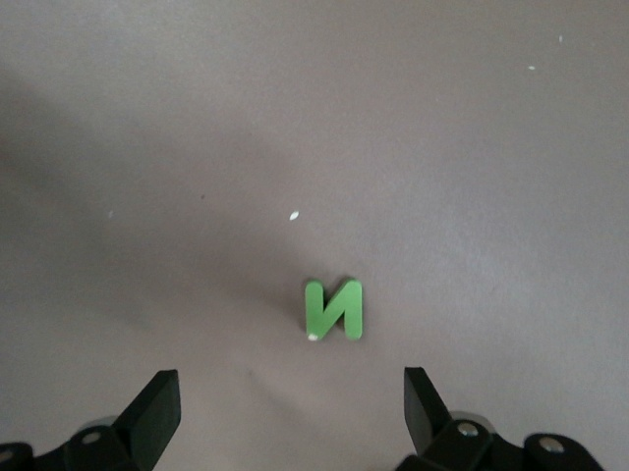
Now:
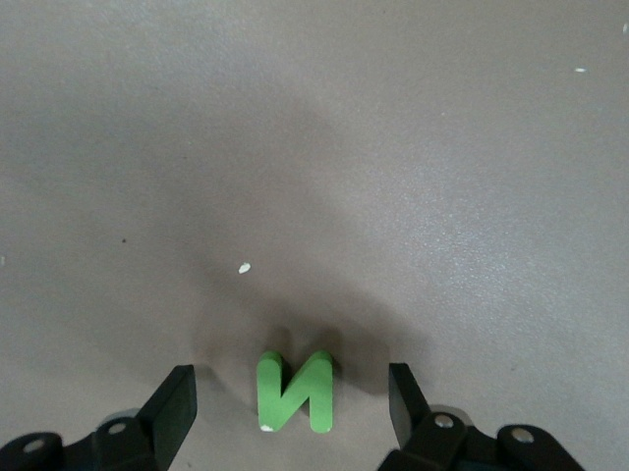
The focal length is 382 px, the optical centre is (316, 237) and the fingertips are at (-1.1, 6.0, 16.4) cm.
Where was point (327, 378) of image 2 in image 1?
[359, 296]
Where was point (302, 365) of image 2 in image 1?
[338, 289]
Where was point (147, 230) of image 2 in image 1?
[220, 188]
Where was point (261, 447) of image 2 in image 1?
[309, 352]
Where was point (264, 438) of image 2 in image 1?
[311, 344]
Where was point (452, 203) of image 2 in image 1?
[446, 165]
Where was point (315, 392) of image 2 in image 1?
[350, 307]
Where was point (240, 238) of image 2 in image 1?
[290, 194]
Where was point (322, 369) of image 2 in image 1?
[355, 290]
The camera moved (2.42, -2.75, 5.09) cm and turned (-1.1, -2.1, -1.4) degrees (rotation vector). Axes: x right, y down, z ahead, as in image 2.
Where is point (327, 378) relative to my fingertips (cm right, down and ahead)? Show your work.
Match in image 1: (359, 296)
Lens distortion: small
Without the rotation = (359, 296) rotated by (1.1, 2.1, 1.4) degrees = (372, 290)
Shift in y = 290 - 378 = -88 px
Pixels from centre = 290 - 237 = 53 px
Depth = (focal length * move down - pixels from centre * move ahead) / shift = (382 * (-2.75) - 53 * 5.09) / (-88) = (-1050.5 - 269.77) / (-88) = -1320.27 / (-88) = 15.0 cm
Right of the camera = (x - centre x) * depth / focal length = (327 - 316) * 15.0 / 382 = 0.4 cm
Down from the camera = (y - centre y) * depth / focal length = (378 - 237) * 15.0 / 382 = 5.5 cm
Offset = (right, down, depth) - fingertips = (0.4, 5.5, 15.0) - (-1.1, 6.0, 16.4) = (1.5, -0.5, -1.4) cm
Between the fingers? yes
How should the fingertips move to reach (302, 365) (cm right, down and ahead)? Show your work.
Match in image 1: (338, 289)
Lens distortion: small
Without the rotation = (338, 289) rotated by (1.1, 2.1, 1.4) degrees = (351, 282)
Shift in y = 282 - 365 = -83 px
Pixels from centre = 282 - 237 = 45 px
Depth = (focal length * move down - pixels from centre * move ahead) / shift = (382 * (-2.75) - 45 * 5.09) / (-83) = (-1050.5 - 229.05) / (-83) = -1279.55 / (-83) = 15.4 cm
Right of the camera = (x - centre x) * depth / focal length = (302 - 316) * 15.4 / 382 = -0.6 cm
Down from the camera = (y - centre y) * depth / focal length = (365 - 237) * 15.4 / 382 = 5.2 cm
Offset = (right, down, depth) - fingertips = (-0.6, 5.2, 15.4) - (-1.1, 6.0, 16.4) = (0.5, -0.8, -1.0) cm
Between the fingers? yes
